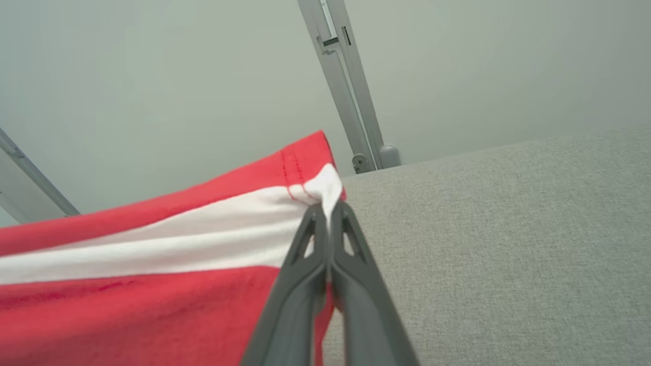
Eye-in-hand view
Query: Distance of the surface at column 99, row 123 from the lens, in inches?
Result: 33.7 inches.
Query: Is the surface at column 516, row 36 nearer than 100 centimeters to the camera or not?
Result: Yes.
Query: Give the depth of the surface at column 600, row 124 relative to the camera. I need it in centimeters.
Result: 63.4 centimeters.
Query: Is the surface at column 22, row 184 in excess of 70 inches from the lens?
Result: No.
